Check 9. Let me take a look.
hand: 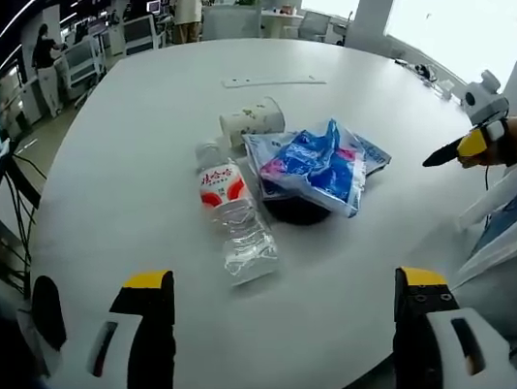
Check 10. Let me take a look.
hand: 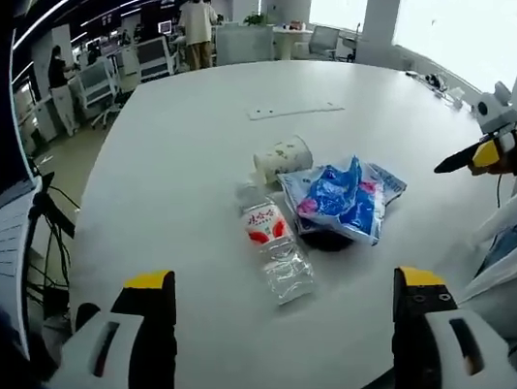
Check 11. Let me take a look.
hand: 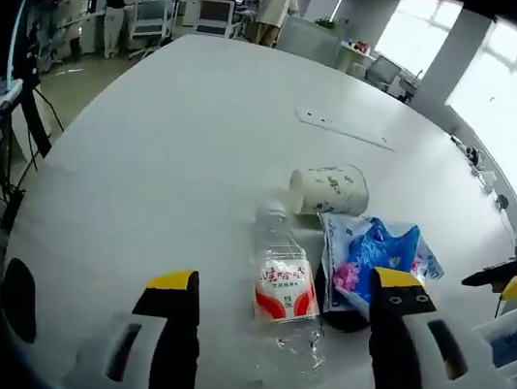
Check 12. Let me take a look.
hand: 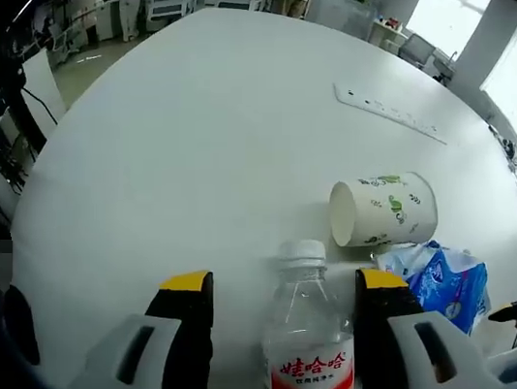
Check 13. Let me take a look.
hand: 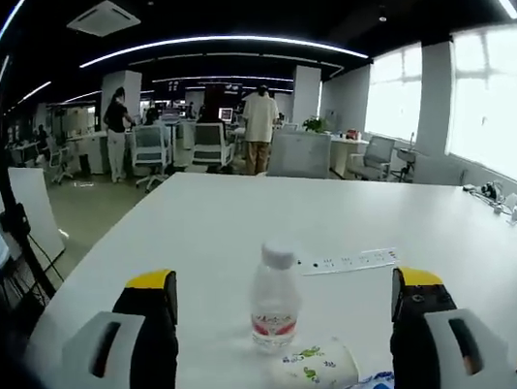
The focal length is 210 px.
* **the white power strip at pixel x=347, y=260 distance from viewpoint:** 38.8 centimeters
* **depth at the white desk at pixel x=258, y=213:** 58.2 centimeters
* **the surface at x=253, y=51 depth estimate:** 432.5 centimeters
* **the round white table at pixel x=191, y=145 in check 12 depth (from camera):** 20.2 centimeters
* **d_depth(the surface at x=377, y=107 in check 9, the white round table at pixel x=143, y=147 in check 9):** 14.8 centimeters
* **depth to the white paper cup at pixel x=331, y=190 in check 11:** 21.2 centimeters
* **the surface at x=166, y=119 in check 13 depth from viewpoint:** 295.4 centimeters
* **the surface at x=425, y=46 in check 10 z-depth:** 133.0 centimeters
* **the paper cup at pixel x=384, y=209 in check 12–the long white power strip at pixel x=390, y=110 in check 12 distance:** 29.0 centimeters
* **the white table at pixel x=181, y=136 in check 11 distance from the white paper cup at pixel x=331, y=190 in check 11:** 22.6 centimeters
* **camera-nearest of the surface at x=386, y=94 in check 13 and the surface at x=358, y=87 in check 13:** The surface at x=386, y=94 in check 13
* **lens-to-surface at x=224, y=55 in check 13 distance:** 434.1 centimeters
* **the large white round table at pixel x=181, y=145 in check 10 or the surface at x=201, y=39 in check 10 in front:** The large white round table at pixel x=181, y=145 in check 10
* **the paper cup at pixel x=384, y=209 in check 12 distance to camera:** 12.6 centimeters
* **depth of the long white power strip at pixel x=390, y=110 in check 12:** 30.3 centimeters
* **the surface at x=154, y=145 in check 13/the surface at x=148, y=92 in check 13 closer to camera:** The surface at x=154, y=145 in check 13
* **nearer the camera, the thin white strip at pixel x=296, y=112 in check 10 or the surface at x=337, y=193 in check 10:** The surface at x=337, y=193 in check 10
